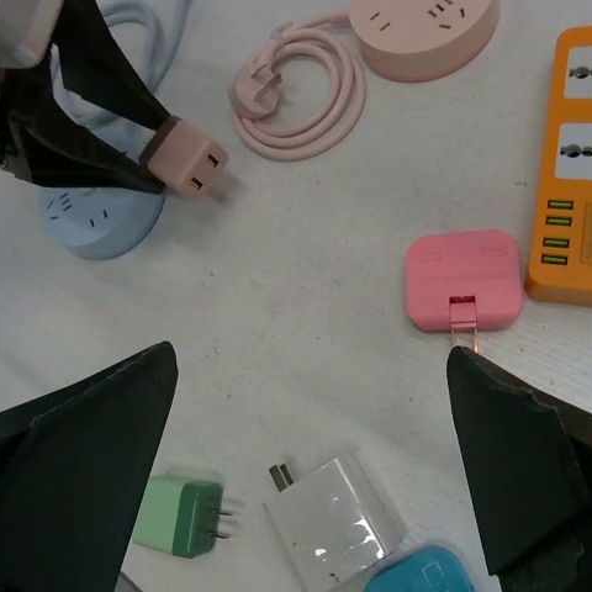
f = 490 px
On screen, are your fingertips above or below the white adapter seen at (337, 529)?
above
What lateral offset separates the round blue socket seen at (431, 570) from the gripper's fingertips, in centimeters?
5.8 centimeters right
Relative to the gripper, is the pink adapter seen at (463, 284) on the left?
nope
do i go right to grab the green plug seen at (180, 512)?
nope
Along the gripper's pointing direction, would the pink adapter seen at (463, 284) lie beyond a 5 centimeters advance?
yep
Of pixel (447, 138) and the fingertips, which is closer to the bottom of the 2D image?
the fingertips
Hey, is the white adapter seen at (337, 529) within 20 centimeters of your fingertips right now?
yep
